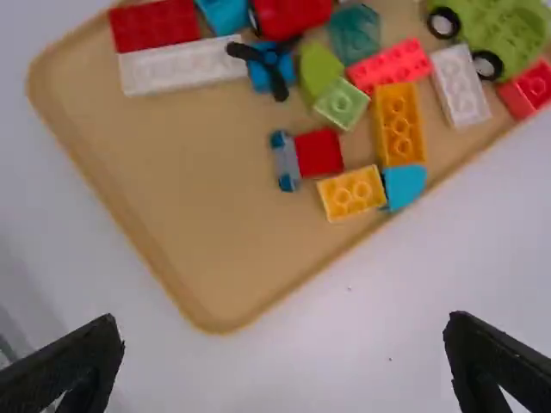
### Q: lateral offset of the longer orange block near column 399, row 125 from the end effector's fingertips. Tell me briefly.
I'd say 9.1 centimetres right.

### Q: lateral offset of the white block near column 461, row 86 from the end effector's fingertips. Tell me briefly.
I'd say 14.6 centimetres right.

### Q: lateral offset of the small yellow block near column 350, row 194 from the end effector's fingertips. Tell me briefly.
I'd say 5.2 centimetres right.

### Could you estimate how far the small yellow block near column 350, row 194 is from the camera? Tell me briefly.
That's 26.0 centimetres.

### Question for the scene: gripper goes 48 centimetres ahead in its facing direction — is the longer orange block near column 399, row 125 still beyond it?
No

### Depth of the white block near column 461, row 86 from the viewer? Tell me briefly.
The white block near column 461, row 86 sits about 27.5 centimetres away.

